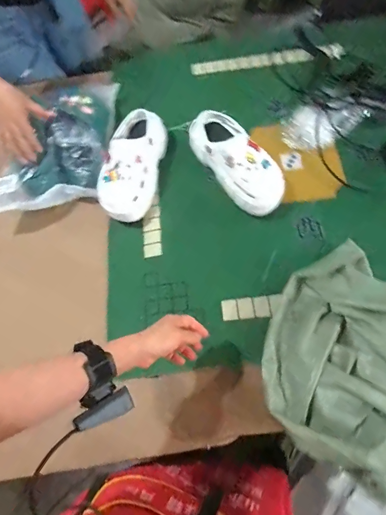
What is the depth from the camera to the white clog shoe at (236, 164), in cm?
72.2
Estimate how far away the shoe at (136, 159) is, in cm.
73.9
